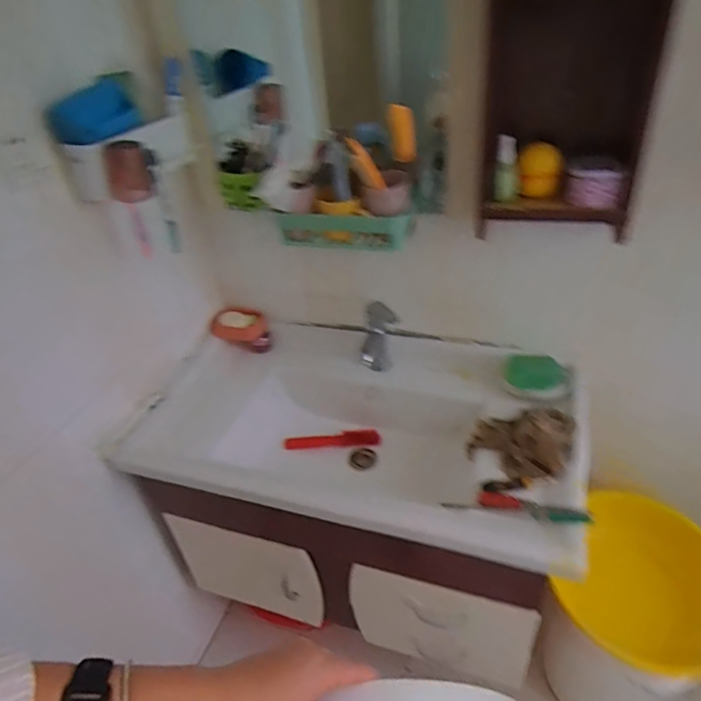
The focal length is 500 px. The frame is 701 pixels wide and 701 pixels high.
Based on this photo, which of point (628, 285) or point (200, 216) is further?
point (200, 216)

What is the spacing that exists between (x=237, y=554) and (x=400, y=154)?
0.938 m

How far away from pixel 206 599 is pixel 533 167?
1165mm

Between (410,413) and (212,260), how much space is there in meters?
0.565

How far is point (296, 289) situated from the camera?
118.5 centimetres

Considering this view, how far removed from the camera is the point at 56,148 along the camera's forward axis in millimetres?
771

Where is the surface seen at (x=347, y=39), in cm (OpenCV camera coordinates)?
(-1.1, -132.0, 212.4)

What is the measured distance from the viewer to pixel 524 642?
96.7 centimetres

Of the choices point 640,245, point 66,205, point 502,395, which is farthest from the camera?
point 502,395

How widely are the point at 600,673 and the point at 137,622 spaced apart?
1062 mm

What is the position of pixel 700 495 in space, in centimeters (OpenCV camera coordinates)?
(77.0, 31.8, 109.9)

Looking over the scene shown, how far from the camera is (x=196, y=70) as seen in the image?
932 millimetres

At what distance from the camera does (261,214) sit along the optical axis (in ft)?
3.349

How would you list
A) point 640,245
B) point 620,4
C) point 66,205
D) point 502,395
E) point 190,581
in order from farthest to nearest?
point 190,581 > point 502,395 > point 640,245 > point 66,205 > point 620,4

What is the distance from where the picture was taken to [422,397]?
3.505 ft

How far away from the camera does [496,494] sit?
794 mm

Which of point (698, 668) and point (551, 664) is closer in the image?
point (698, 668)

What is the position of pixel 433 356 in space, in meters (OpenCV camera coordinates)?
(0.175, 0.013, 1.050)

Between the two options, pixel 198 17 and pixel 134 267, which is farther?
pixel 198 17

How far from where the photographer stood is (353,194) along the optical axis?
0.854m

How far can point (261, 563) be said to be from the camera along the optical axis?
1146mm

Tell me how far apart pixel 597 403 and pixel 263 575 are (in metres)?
0.827

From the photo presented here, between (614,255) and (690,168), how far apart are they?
175 millimetres
